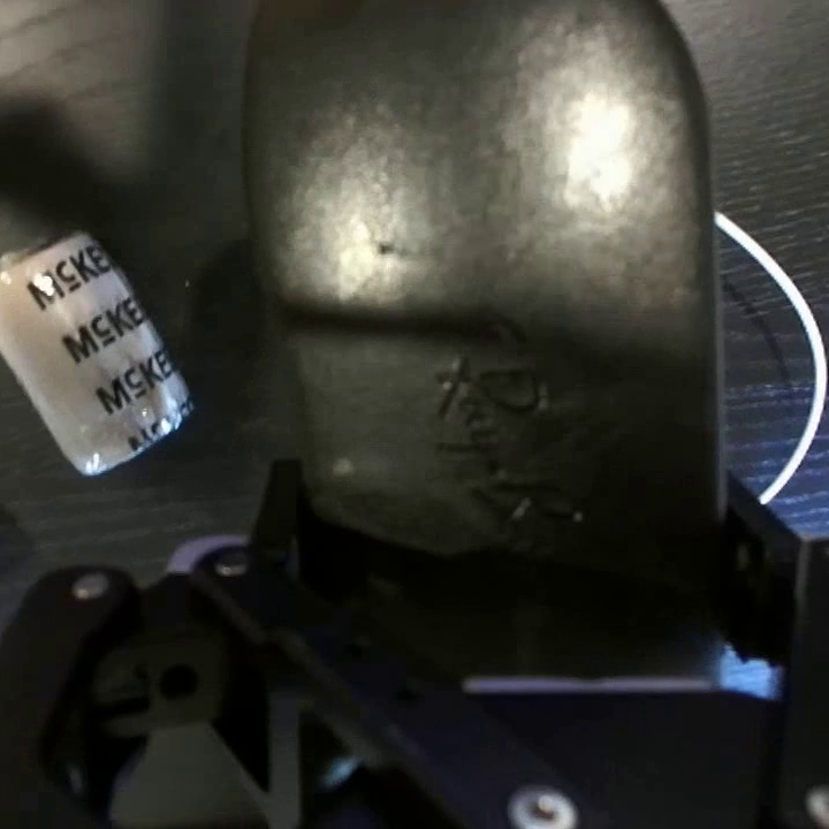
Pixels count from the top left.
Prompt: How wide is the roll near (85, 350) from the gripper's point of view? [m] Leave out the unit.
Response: 0.050

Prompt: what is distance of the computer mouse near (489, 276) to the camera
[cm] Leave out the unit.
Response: 12.9

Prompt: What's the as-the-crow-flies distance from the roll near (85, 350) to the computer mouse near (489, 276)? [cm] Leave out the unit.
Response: 19.5

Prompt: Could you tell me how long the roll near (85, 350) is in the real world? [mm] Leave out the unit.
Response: 79

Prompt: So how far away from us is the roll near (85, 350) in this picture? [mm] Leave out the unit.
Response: 290

